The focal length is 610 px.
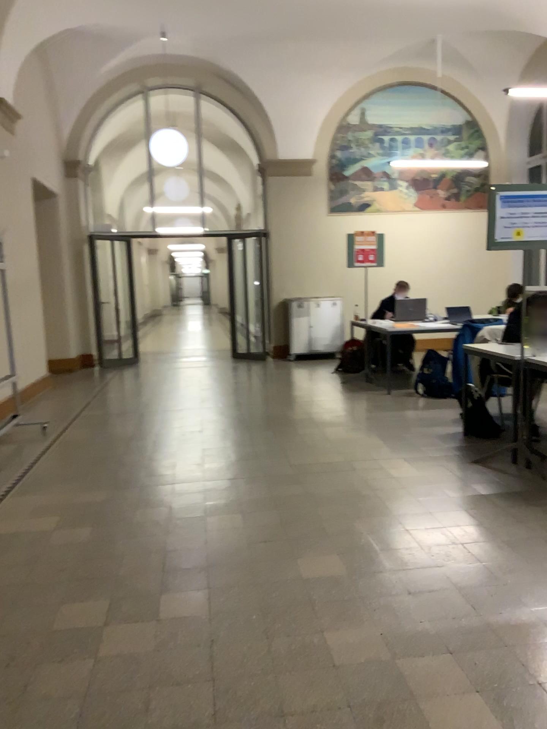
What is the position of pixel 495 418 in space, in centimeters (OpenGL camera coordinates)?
(170, -47, -463)

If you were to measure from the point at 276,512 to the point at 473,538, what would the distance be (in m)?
1.02

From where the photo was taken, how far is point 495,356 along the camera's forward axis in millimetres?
4285

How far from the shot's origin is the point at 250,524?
10.4 feet

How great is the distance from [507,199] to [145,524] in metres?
2.89

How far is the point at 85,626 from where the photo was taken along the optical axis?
2285 mm

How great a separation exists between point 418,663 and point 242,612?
0.69 metres

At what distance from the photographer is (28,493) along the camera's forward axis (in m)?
3.75

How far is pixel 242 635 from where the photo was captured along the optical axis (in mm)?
2178

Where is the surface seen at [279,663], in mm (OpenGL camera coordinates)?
(23, -1013, -2004)

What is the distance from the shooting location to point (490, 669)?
76.7 inches

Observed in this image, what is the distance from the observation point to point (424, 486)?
3643 mm

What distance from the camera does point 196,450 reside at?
453 centimetres

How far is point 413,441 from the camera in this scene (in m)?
4.61

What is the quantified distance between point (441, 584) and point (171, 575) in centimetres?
115

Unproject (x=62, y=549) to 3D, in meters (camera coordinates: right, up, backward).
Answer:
(-1.02, -0.94, -2.95)

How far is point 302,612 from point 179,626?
18.2 inches
